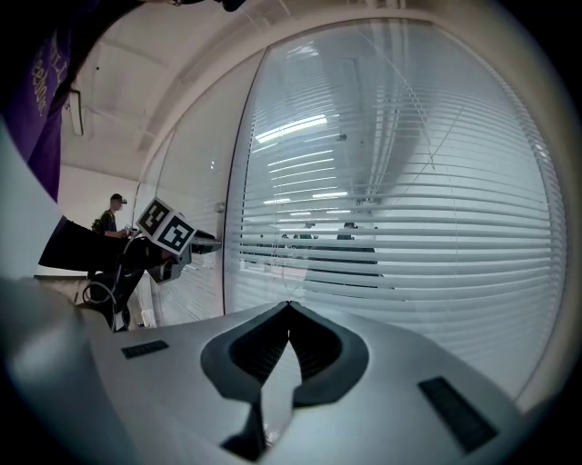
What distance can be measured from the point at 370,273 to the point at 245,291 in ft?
0.979

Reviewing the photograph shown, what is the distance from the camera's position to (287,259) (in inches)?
11.44

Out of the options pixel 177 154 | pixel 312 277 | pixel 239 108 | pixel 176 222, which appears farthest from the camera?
pixel 177 154

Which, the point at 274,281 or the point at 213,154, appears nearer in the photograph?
the point at 274,281

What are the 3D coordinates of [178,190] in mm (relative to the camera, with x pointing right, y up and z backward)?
(-598, 226, -596)

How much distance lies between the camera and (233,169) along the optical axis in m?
0.388

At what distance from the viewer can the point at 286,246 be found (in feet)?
0.964

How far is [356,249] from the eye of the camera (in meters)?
0.232

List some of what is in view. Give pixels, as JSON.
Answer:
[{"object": "big glass pane", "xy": [400, 210]}]

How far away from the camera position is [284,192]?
308 millimetres

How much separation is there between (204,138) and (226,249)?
59.8 cm

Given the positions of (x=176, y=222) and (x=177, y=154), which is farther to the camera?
(x=177, y=154)

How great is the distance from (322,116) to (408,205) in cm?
29.0

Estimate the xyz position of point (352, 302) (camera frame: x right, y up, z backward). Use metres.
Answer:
(0.113, -0.130, -0.224)

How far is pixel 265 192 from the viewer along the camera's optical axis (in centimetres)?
33.2

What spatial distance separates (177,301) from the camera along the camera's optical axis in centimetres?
53.4

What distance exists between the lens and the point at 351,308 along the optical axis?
0.223m

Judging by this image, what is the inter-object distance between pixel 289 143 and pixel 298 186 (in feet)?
0.420
